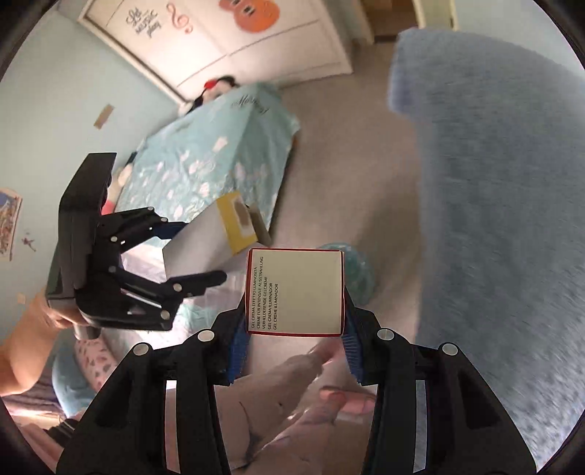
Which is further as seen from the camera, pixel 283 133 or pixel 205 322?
pixel 283 133

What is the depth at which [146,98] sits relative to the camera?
151.4cm

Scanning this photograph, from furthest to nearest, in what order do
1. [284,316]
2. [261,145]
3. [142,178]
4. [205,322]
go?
[142,178]
[261,145]
[205,322]
[284,316]

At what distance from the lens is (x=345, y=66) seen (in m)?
1.295

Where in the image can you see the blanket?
(494, 183)

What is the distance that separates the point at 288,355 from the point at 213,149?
0.987 meters

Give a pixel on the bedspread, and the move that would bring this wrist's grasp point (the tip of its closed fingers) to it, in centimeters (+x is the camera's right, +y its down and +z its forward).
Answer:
(216,154), offset (-32.9, -38.8, 71.5)

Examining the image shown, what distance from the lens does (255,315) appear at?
94 mm

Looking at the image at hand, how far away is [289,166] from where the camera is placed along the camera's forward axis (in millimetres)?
1249

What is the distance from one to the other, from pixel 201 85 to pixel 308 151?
1.404 m

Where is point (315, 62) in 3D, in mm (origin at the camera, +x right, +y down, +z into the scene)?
(153, -1339, 1311)

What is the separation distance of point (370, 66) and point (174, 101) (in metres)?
1.882

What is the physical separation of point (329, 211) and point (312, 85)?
111.2cm

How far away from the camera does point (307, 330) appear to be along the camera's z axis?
3.58 inches

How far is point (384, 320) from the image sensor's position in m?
0.833

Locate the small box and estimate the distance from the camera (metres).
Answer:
(296,292), 0.096 metres

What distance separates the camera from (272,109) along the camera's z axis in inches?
39.41

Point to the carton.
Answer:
(208,241)

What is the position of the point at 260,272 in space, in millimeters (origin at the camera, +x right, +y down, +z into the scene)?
(-16, 15, 100)

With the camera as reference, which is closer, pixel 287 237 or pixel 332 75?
pixel 287 237

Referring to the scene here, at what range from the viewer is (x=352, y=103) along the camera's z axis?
1225mm
